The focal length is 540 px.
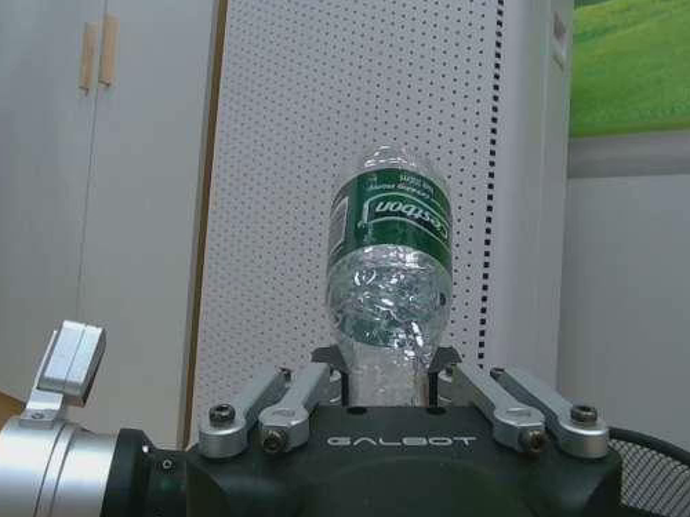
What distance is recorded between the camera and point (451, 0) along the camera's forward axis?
2.210 feet

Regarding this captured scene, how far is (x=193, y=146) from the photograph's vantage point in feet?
3.170

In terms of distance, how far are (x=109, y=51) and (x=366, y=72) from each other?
67.1 cm

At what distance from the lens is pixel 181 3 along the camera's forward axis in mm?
1003

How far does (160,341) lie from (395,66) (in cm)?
63.3

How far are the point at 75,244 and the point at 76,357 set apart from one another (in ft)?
3.187

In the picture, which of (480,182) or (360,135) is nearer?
(480,182)

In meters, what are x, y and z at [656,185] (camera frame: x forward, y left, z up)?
(0.926, -0.546, 0.128)

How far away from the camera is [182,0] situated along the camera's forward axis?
1.000m

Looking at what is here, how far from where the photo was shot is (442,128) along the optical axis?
674mm

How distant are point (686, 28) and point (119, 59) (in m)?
1.076

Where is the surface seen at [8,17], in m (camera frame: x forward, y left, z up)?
(1.411, 0.889, 0.640)

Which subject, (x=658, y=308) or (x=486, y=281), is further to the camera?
(x=658, y=308)

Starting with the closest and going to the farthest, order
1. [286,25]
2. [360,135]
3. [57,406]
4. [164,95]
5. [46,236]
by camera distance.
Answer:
[57,406] → [360,135] → [286,25] → [164,95] → [46,236]

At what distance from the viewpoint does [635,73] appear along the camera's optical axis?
937mm

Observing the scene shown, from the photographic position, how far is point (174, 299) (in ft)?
3.188

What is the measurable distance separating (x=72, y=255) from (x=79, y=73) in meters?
0.409

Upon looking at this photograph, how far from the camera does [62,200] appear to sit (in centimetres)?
121.3

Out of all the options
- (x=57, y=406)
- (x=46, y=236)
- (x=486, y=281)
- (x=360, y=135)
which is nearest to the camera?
(x=57, y=406)

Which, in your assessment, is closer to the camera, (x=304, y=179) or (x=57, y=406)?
(x=57, y=406)

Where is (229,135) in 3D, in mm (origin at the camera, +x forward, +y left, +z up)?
(891, 191, 204)

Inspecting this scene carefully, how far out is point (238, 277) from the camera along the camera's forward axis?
86.6 cm

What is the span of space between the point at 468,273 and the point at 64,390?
0.464m
